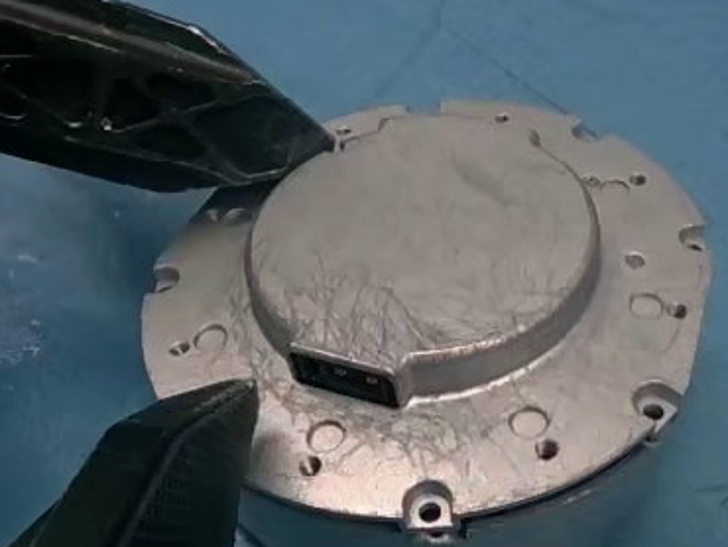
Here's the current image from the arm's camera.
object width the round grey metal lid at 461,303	89 mm
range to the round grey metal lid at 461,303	115 mm
